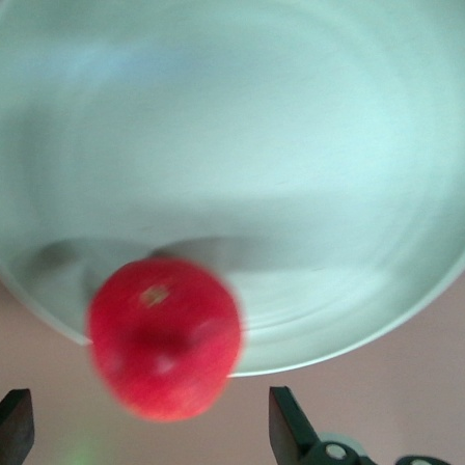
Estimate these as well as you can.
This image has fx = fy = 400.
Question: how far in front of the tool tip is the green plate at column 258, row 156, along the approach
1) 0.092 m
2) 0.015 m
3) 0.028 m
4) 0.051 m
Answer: 3)

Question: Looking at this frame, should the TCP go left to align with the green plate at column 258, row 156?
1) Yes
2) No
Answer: 2)

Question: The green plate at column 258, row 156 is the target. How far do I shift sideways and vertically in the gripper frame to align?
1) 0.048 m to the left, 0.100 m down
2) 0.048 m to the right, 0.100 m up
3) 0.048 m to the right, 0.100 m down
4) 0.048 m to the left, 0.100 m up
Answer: 2)

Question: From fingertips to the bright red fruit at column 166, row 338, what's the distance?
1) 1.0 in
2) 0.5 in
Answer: 1)

